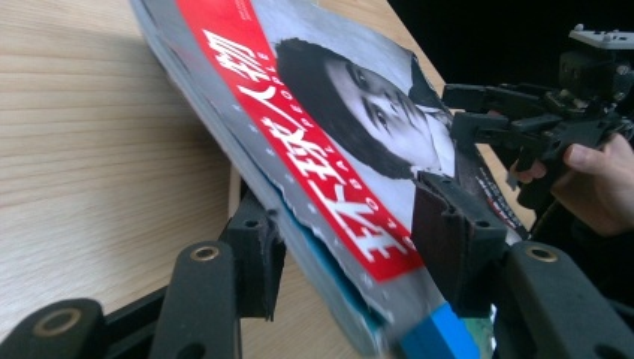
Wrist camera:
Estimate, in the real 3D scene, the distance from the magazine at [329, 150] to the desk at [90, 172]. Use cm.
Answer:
10.9
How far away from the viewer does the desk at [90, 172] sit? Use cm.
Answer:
14.5
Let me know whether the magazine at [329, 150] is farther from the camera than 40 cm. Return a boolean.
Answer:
false
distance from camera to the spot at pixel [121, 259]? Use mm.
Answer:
136
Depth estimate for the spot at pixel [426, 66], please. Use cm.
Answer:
55.0
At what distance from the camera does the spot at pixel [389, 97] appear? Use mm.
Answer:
240
